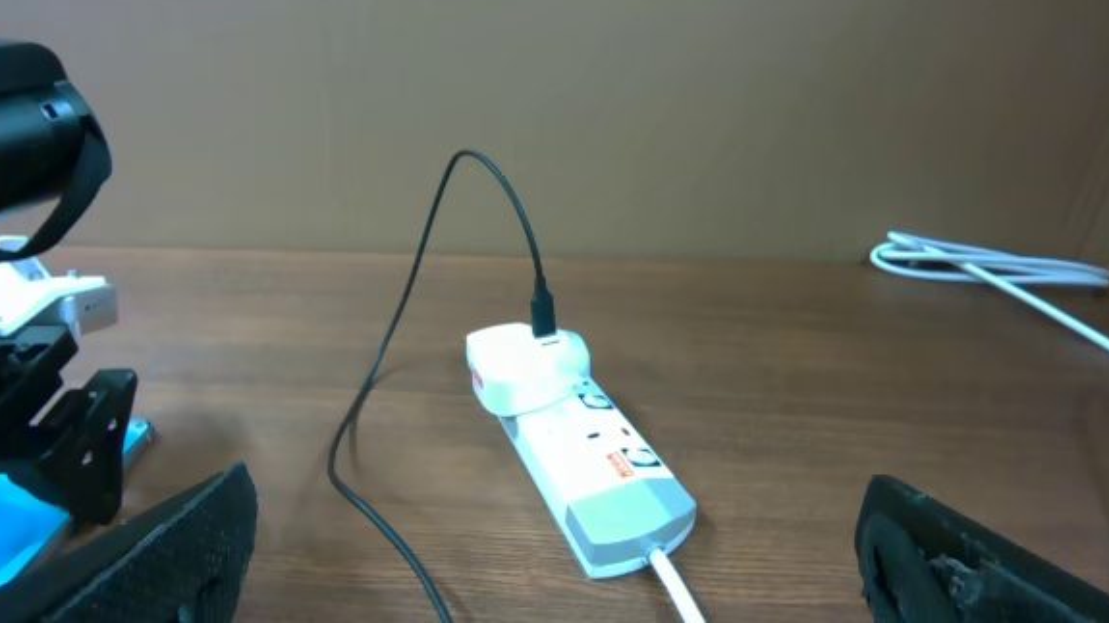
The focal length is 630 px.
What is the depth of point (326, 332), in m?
0.501
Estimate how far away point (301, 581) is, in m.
0.293
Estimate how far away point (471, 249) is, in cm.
65.3
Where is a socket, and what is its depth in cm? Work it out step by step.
Pixel: (573, 440)
Edge pixels: (527, 469), (620, 412)
Apparent size = sqrt((620 - 527)**2 + (469 - 412)**2) = 109 px
Real size ~ 6.5 cm
Depth = focal length * real size / apparent size = 630 * 6.5 / 109 = 37.6 cm
